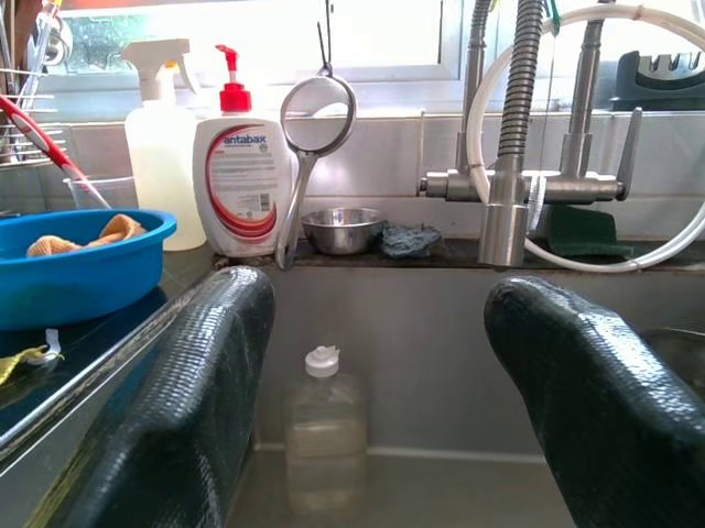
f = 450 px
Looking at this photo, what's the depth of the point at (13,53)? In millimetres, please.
About 392 mm
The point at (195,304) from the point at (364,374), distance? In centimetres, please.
About 40 cm
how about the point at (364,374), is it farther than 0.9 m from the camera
No
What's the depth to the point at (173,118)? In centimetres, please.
About 41 cm
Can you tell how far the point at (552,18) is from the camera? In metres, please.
About 0.35 m
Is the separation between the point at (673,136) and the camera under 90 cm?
Yes
